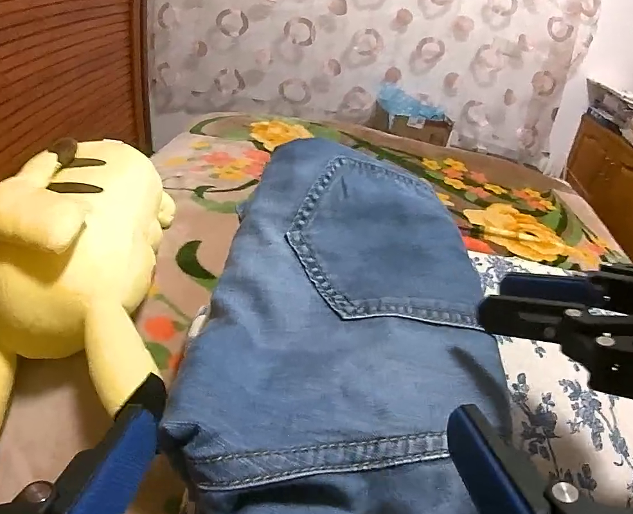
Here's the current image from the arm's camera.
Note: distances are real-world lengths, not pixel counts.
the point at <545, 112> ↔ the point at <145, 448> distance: 2259 mm
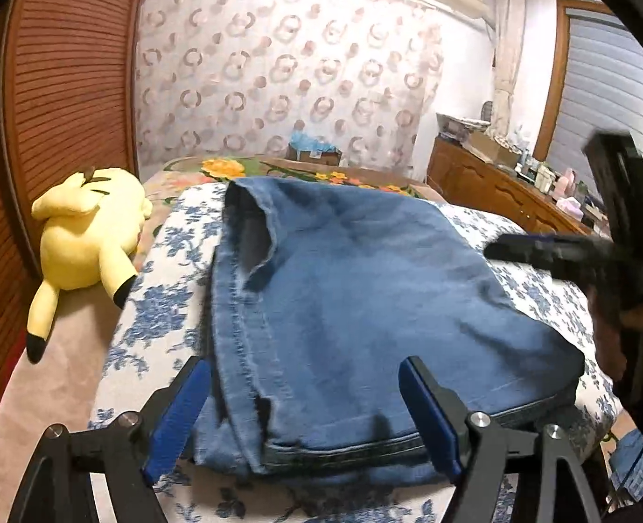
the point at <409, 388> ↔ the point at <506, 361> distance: 109 mm
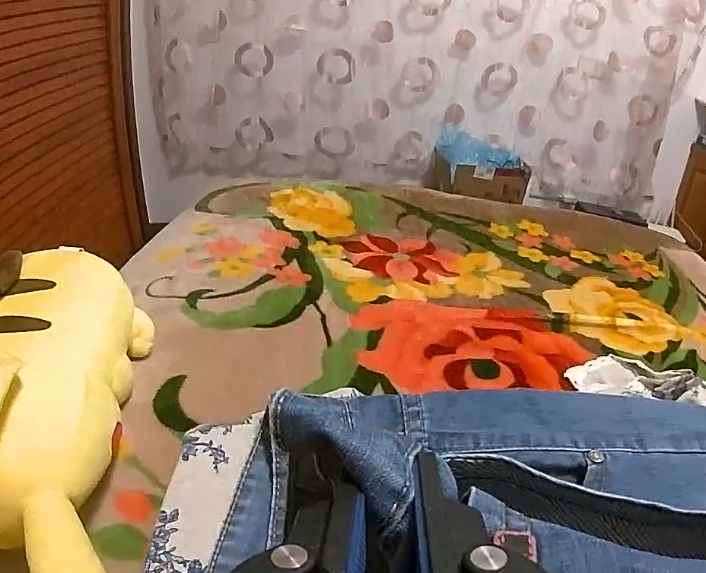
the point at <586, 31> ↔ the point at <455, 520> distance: 1949 mm
